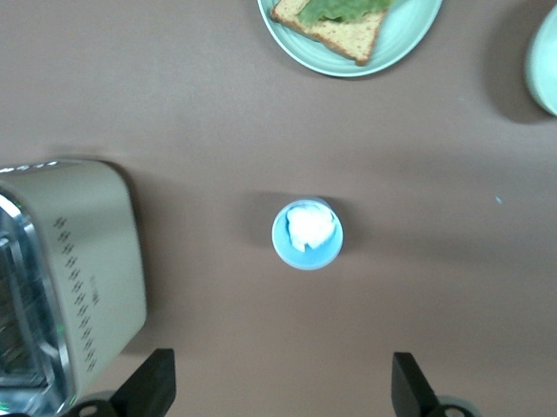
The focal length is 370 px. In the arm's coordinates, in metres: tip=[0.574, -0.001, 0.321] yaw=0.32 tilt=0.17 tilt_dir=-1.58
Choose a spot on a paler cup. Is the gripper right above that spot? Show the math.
Paler cup: at (307, 233)
Spot straight below the gripper: (312, 223)
Gap right in the image ≈ -0.006 m
Gap up in the image ≈ -0.013 m
Image right, in the arm's axes = (cos(yaw), sin(yaw)) = (cos(0.32), sin(0.32)) = (0.949, 0.315)
Image up, in the arm's axes = (-sin(yaw), cos(yaw)) = (-0.315, 0.949)
Move = gap right × image right + gap up × image up = -0.006 × (0.949, 0.315) + (-0.013) × (-0.315, 0.949) = (-0.002, -0.014) m
Target = tip + move = (0.574, -0.001) + (-0.002, -0.014) = (0.572, -0.015) m
Length of the move = √((-0.002)² + (-0.014)²) = 0.014 m
Lined up (within 0.02 m)? 0.014 < 0.02, so yes
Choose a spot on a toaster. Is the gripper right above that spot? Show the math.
Toaster: at (57, 286)
Spot straight below the gripper: (312, 223)
Gap right in the image ≈ -0.230 m
Gap up in the image ≈ -0.026 m
Image right, in the arm's axes = (cos(yaw), sin(yaw)) = (cos(0.32), sin(0.32)) = (0.949, 0.315)
Image up, in the arm's axes = (-sin(yaw), cos(yaw)) = (-0.315, 0.949)
Move = gap right × image right + gap up × image up = -0.230 × (0.949, 0.315) + (-0.026) × (-0.315, 0.949) = (-0.210, -0.097) m
Target = tip + move = (0.574, -0.001) + (-0.210, -0.097) = (0.364, -0.098) m
Length of the move = √((-0.210)² + (-0.097)²) = 0.231 m
Lined up (within 0.02 m)? 0.231 ≥ 0.02, so no
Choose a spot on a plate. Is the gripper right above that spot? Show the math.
Plate: at (419, 29)
Spot straight below the gripper: (312, 223)
Gap right in the image ≈ 0.119 m
Gap up in the image ≈ 0.211 m
Image right, in the arm's axes = (cos(yaw), sin(yaw)) = (cos(0.32), sin(0.32)) = (0.949, 0.315)
Image up, in the arm's axes = (-sin(yaw), cos(yaw)) = (-0.315, 0.949)
Move = gap right × image right + gap up × image up = 0.119 × (0.949, 0.315) + 0.211 × (-0.315, 0.949) = (0.046, 0.238) m
Target = tip + move = (0.574, -0.001) + (0.046, 0.238) = (0.620, 0.237) m
Length of the move = √(0.046² + 0.238²) = 0.242 m
Lined up (within 0.02 m)? 0.242 ≥ 0.02, so no
